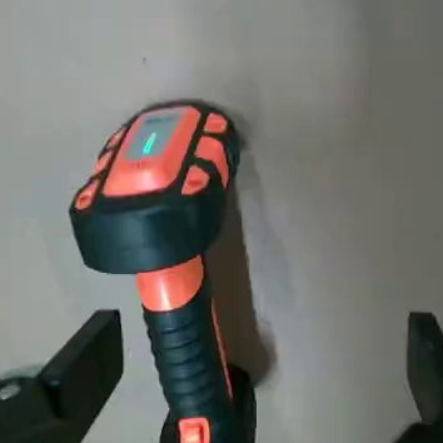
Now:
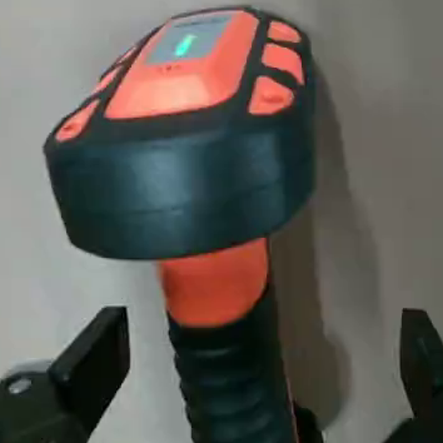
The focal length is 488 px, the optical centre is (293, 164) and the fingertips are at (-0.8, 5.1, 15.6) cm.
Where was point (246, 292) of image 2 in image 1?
[190, 287]
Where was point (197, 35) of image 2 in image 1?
[157, 134]
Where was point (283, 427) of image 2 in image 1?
[215, 372]
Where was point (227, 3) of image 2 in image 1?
[181, 97]
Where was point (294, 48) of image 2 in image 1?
[219, 137]
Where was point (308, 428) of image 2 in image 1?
[242, 381]
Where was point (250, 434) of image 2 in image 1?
[189, 374]
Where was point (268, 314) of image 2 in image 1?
[205, 299]
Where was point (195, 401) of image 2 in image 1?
[160, 354]
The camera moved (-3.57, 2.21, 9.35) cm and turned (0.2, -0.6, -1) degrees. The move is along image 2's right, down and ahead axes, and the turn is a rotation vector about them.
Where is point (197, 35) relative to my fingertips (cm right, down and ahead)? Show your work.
Same point in image 1: (157, 134)
Lens distortion: small
With the camera's turn undone = (157, 134) rotated by (-0.2, 0.6, 1) degrees = (163, 133)
Disparity in y = 133 - 35 = 98 px
Pixels from centre = 133 - 164 = -31 px
Depth = (focal length * move down - pixels from centre * move ahead) / disparity = (488 * 2.21 - (-31) * 9.35) / 98 = (1078.48 - (-289.85)) / 98 = 1368.33 / 98 = 14.0 cm
Right of the camera = (x - centre x) * depth / focal length = (197 - 293) * 14.0 / 488 = -2.8 cm
Down from the camera = (y - centre y) * depth / focal length = (35 - 164) * 14.0 / 488 = -3.7 cm
Offset = (right, down, depth) - fingertips = (-2.8, -3.7, 14.0) - (-0.8, 5.1, 15.6) = (-2.0, -8.8, -1.6) cm
Between the fingers? no
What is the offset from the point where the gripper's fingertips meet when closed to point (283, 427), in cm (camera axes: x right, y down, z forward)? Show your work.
Same point in image 1: (215, 372)
Lens distortion: small
With the camera's turn undone = (215, 372) rotated by (-0.2, 0.6, 1) degrees = (216, 372)
Disparity in x = 216 - 283 = -67 px
Pixels from centre = 216 - 293 = -77 px
Depth = (focal length * move right - pixels from centre * move ahead) / disparity = (488 * (-3.57) - (-77) * 9.35) / (-67) = (-1742.16 - (-719.95)) / (-67) = -1022.21 / (-67) = 15.3 cm
Right of the camera = (x - centre x) * depth / focal length = (283 - 293) * 15.3 / 488 = -0.3 cm
Down from the camera = (y - centre y) * depth / focal length = (427 - 164) * 15.3 / 488 = 8.2 cm
Offset = (right, down, depth) - fingertips = (-0.3, 8.2, 15.3) - (-0.8, 5.1, 15.6) = (0.5, 3.1, -0.3) cm
Between the fingers? no
